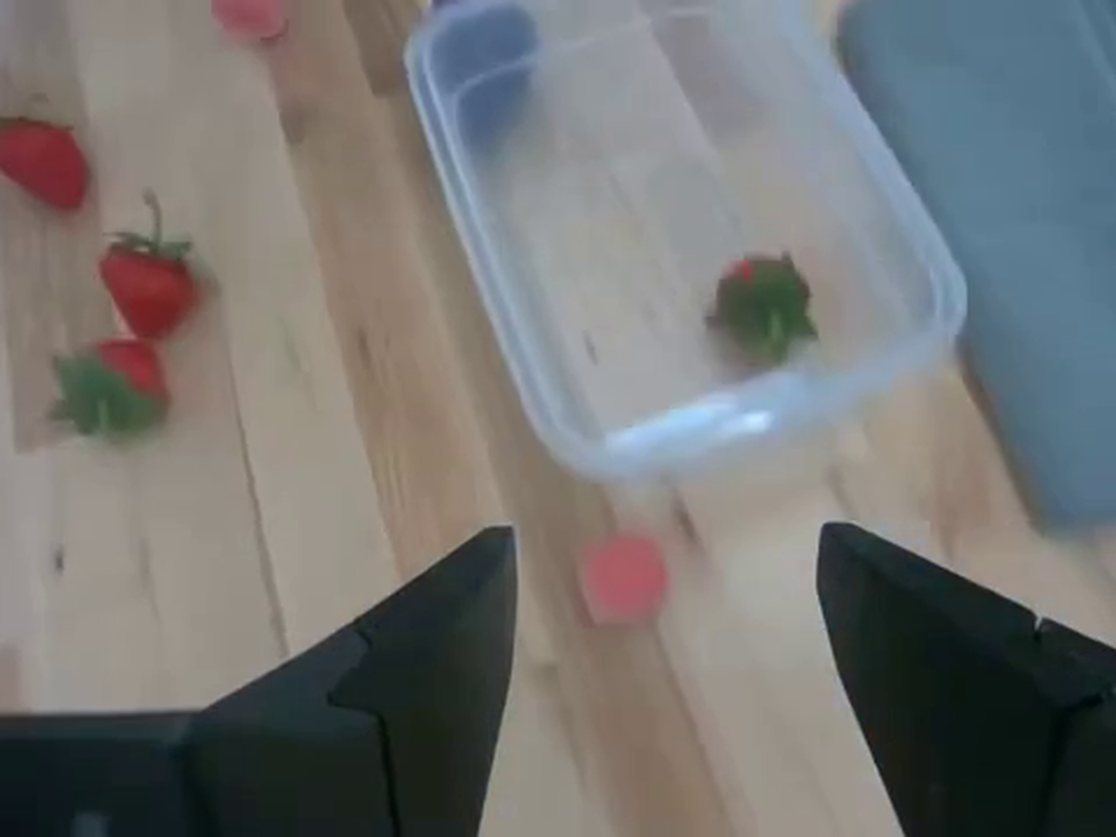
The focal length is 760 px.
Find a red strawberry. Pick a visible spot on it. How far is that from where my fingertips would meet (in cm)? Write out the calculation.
Where the fingertips would meet: at (673, 552), depth ≈ 10.9 cm
Red strawberry: at (33, 149), depth ≈ 31.6 cm
Ahead = object depth - fingertip depth = 31.6 - 10.9 = 20.7 cm
Right of the fingertips ≈ -25.0 cm
Down from the fingertips ≈ -13.4 cm
Straight-line distance = √(ahead² + right² + down²) = √(20.7² + (-25.0)² + (-13.4)²) = 35.1 cm
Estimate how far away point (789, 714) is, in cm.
24.5
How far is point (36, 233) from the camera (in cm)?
33.3
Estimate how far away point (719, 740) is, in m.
0.244
